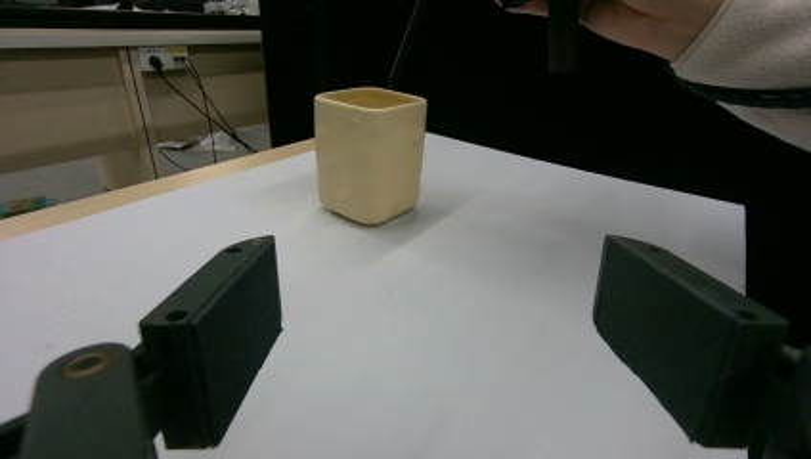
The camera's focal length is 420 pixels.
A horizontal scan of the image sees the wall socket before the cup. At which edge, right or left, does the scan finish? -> Right.
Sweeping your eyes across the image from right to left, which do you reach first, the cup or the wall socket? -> The cup.
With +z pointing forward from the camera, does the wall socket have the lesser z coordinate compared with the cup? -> No.
